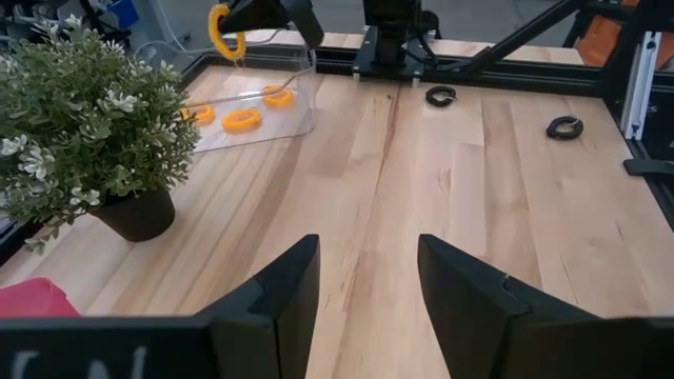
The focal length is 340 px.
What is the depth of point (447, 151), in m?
0.48
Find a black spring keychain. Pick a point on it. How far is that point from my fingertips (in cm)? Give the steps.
Where the fingertips would meet: at (371, 252), depth ~ 11.0 cm
Black spring keychain: at (448, 93), depth ~ 58.2 cm
Forward = object depth - fingertip depth = 58.2 - 11.0 = 47.2 cm
Right of the fingertips ~ 17.5 cm
Down from the fingertips ~ -19.0 cm
Total distance = sqrt(forward**2 + right**2 + down**2) = sqrt(47.2**2 + 17.5**2 + (-19.0)**2) = 53.8 cm
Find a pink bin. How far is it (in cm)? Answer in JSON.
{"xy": [32, 299], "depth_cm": 29.4}
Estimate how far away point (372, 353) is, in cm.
30.2
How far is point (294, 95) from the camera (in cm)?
59.3
